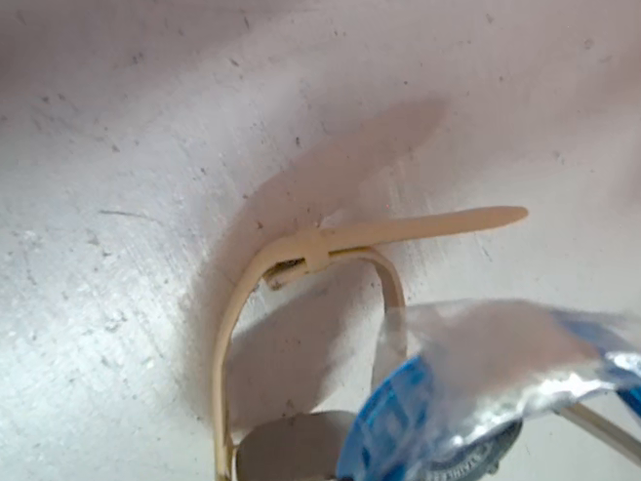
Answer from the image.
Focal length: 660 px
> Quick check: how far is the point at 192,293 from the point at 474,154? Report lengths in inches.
A string stretched from the point at 192,293 to the point at 474,154 would measure 3.2 inches.
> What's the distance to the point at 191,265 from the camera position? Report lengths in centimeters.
The estimated depth of the point at 191,265 from the camera is 15.1 centimeters.
